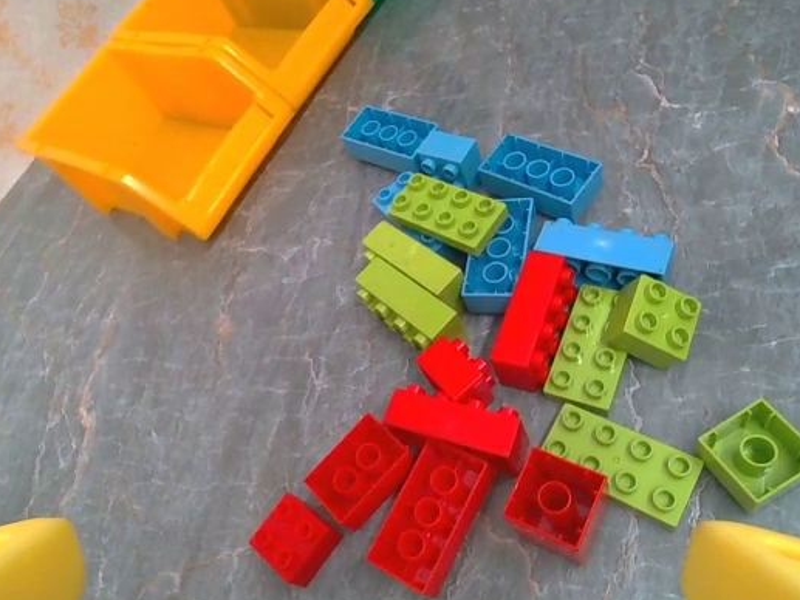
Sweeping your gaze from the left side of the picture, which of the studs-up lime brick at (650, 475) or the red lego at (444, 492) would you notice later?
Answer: the studs-up lime brick
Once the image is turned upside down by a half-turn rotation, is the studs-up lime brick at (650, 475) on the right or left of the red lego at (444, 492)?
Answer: left
